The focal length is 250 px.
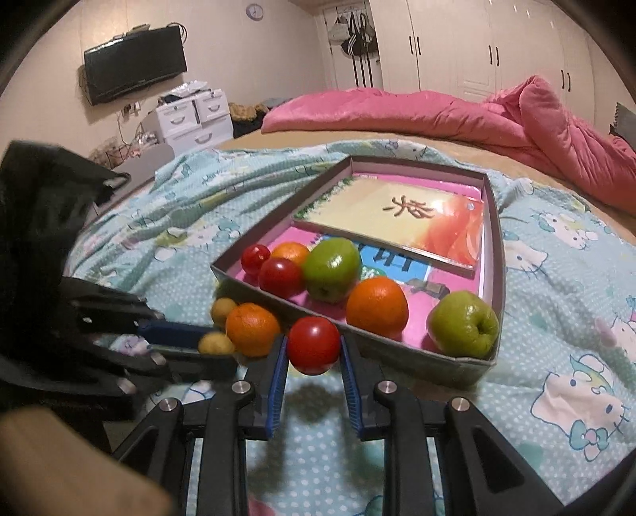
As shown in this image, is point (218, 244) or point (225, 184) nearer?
point (218, 244)

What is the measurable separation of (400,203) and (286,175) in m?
0.204

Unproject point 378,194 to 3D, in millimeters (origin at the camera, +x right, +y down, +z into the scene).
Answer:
(77, -104, 284)

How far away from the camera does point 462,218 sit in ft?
0.738

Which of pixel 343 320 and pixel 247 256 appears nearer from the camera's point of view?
pixel 343 320

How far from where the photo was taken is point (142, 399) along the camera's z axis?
0.076 m

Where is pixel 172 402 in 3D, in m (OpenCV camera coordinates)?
(-0.048, 0.042, 0.064)

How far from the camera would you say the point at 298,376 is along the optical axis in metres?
0.150

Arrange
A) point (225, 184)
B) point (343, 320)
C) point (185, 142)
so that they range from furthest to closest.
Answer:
point (185, 142)
point (225, 184)
point (343, 320)

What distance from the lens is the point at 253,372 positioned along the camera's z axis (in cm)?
8.9

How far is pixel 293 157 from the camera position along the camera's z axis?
0.479 m

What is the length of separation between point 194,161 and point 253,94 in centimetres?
195.4

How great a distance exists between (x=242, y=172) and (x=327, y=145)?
0.626ft

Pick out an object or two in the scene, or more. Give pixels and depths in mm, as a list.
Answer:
- flat box (402, 222): 233 mm
- pink quilt (437, 115): 506 mm
- orange (377, 307): 135 mm
- tray (398, 349): 121 mm
- red fruit (314, 345): 105 mm

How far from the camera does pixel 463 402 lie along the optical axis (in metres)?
0.064

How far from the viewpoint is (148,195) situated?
1.548 feet

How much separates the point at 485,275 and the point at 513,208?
0.564ft

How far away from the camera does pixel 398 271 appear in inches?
7.82
